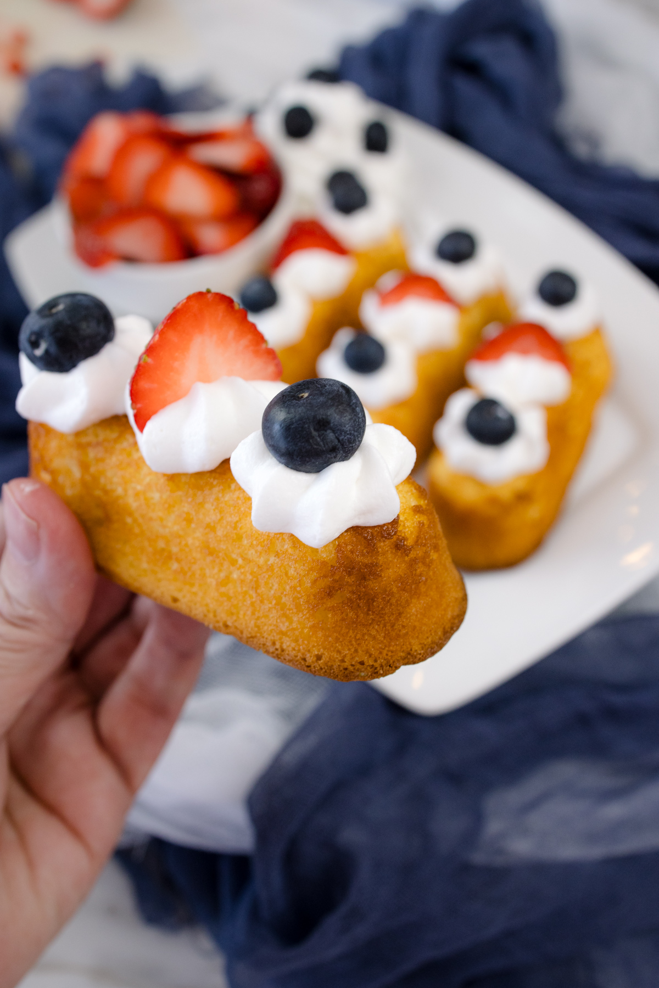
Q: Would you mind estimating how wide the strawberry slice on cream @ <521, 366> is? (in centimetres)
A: 2.7
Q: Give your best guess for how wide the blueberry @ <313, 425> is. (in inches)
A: 0.6
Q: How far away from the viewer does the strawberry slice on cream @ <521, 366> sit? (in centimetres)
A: 31.5
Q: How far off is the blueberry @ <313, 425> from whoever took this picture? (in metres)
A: 0.185
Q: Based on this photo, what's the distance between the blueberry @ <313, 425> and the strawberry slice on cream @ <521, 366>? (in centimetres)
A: 14.3
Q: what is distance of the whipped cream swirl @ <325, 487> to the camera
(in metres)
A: 0.189
